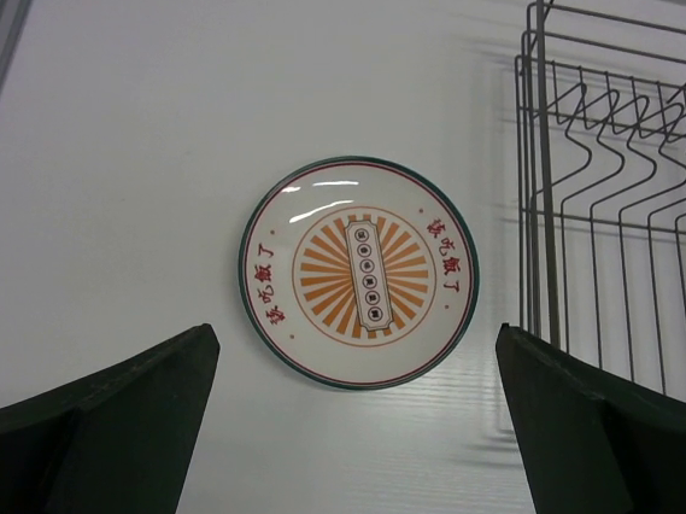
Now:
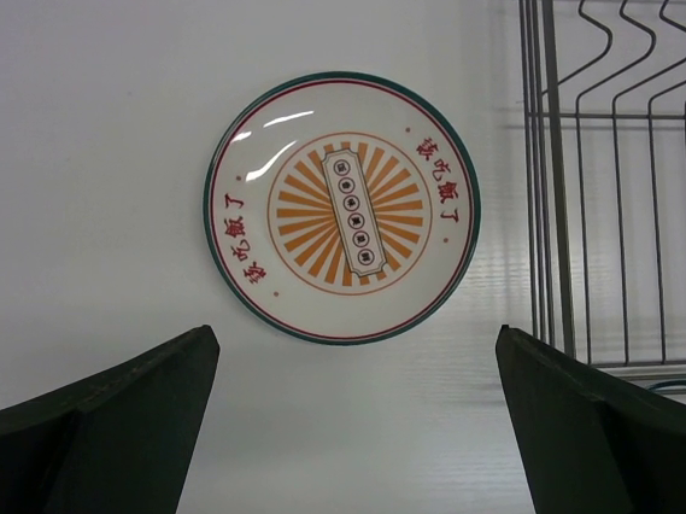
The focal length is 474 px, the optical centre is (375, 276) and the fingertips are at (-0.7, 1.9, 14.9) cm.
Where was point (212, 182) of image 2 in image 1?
[250, 232]
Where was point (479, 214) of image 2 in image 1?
[477, 287]
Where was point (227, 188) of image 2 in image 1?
[261, 239]
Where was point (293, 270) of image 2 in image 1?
[309, 317]
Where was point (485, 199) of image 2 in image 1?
[483, 277]
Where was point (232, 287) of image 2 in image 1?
[254, 325]
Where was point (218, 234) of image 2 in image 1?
[249, 277]
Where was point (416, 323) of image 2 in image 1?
[416, 377]
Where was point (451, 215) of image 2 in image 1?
[453, 285]
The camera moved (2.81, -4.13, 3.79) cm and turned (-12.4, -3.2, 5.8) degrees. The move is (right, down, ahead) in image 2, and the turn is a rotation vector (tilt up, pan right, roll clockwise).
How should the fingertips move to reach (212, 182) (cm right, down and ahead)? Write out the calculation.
Same point in image 1: (250, 232)
Lens distortion: small
Without the rotation = (250, 232) rotated by (12.4, 3.2, -5.8) degrees = (264, 138)
Disparity in x = 264 - 212 = 52 px
Pixels from centre = 264 - 375 = -111 px
Depth = (focal length * move right - pixels from centre * move ahead) / disparity = (474 * 2.81 - (-111) * 3.79) / 52 = (1331.94 - (-420.69)) / 52 = 1752.63 / 52 = 33.7 cm
Right of the camera = (x - centre x) * depth / focal length = (212 - 375) * 33.7 / 474 = -11.6 cm
Down from the camera = (y - centre y) * depth / focal length = (182 - 276) * 33.7 / 474 = -6.7 cm
Offset = (right, down, depth) - fingertips = (-11.6, -6.7, 33.7) - (-0.7, 1.9, 14.9) = (-10.9, -8.6, 18.8) cm
Between the fingers? no
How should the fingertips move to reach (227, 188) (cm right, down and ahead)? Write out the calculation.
Same point in image 1: (261, 239)
Lens distortion: small
Without the rotation = (261, 239) rotated by (12.4, 3.2, -5.8) degrees = (276, 145)
Disparity in x = 276 - 227 = 49 px
Pixels from centre = 276 - 375 = -99 px
Depth = (focal length * move right - pixels from centre * move ahead) / disparity = (474 * 2.81 - (-99) * 3.79) / 49 = (1331.94 - (-375.21)) / 49 = 1707.15 / 49 = 34.8 cm
Right of the camera = (x - centre x) * depth / focal length = (227 - 375) * 34.8 / 474 = -10.9 cm
Down from the camera = (y - centre y) * depth / focal length = (188 - 276) * 34.8 / 474 = -6.5 cm
Offset = (right, down, depth) - fingertips = (-10.9, -6.5, 34.8) - (-0.7, 1.9, 14.9) = (-10.2, -8.4, 19.9) cm
Between the fingers? no
